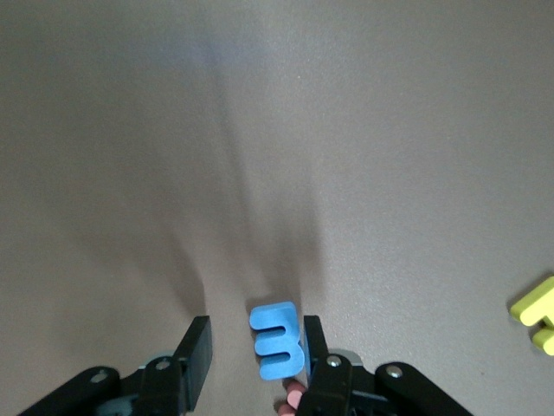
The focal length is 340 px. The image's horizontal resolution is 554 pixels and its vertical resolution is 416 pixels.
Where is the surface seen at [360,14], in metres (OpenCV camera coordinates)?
(0.040, -0.097, 0.165)

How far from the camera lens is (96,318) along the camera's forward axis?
17.2cm

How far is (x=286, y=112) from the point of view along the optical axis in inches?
6.58

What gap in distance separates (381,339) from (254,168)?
0.112 metres

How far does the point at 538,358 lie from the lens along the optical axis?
0.180 meters

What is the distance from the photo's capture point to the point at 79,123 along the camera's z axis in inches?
6.49

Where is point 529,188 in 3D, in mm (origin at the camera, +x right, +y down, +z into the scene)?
(131, -11, 173)

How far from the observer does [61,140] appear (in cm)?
16.5

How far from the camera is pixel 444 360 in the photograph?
0.179 meters

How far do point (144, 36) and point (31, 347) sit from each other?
16.9 cm

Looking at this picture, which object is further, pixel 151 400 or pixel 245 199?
pixel 245 199

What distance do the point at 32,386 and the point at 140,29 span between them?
7.54 inches

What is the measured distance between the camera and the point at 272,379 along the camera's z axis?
170 mm

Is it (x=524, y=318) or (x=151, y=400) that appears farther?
(x=524, y=318)

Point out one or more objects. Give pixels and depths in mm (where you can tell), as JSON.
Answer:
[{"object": "blue letter", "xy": [279, 341], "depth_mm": 169}, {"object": "red letter", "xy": [293, 399]}]

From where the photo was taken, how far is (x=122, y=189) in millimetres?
168

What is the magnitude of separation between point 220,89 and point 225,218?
0.211 feet
